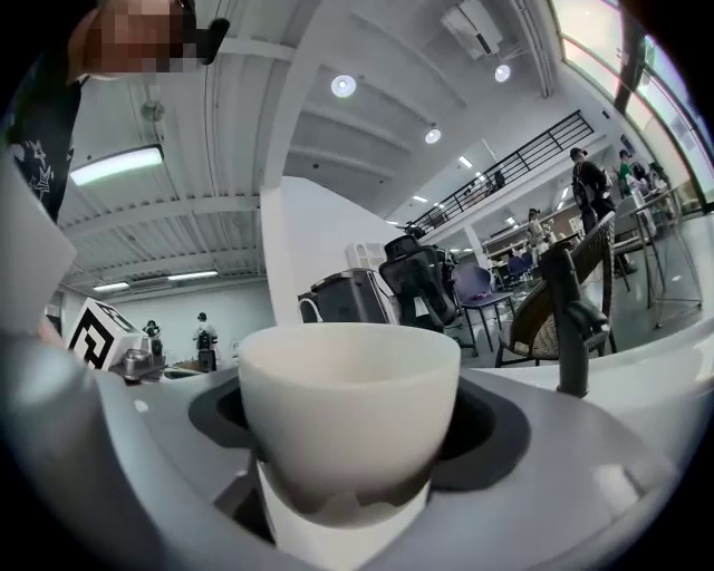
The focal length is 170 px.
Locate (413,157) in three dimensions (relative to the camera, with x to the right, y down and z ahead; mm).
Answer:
(2357, -4861, 5528)

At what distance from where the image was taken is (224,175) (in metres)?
1.58

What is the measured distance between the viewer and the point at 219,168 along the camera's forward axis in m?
1.46

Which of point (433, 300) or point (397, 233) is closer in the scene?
point (433, 300)

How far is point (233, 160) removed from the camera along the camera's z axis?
1445 millimetres

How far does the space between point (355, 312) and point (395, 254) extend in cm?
58.2

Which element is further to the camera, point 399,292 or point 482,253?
point 482,253

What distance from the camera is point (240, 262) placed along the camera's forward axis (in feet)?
12.26

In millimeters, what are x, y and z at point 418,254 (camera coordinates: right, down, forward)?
(511, -212, 1253)

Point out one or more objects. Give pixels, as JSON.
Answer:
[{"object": "cup", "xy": [347, 403]}, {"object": "faucet", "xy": [570, 322]}]

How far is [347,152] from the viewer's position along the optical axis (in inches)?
201.50

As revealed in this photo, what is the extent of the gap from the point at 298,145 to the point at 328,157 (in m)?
1.10

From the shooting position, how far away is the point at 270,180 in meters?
1.66

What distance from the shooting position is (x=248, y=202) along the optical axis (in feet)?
6.67

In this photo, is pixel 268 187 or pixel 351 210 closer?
pixel 268 187

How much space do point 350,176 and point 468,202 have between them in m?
4.38

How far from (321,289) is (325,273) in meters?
1.15

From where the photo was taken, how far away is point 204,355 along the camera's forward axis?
111.35 inches
